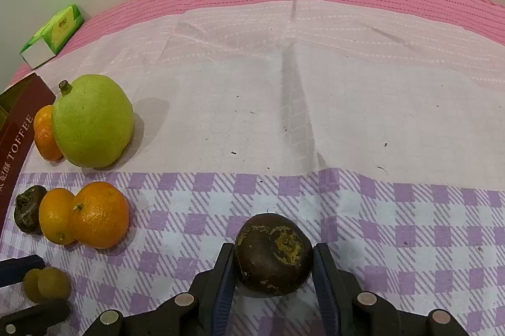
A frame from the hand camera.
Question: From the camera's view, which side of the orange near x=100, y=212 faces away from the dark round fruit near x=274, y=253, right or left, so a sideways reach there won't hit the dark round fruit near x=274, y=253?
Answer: left

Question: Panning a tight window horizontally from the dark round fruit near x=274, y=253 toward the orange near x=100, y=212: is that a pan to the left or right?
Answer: left

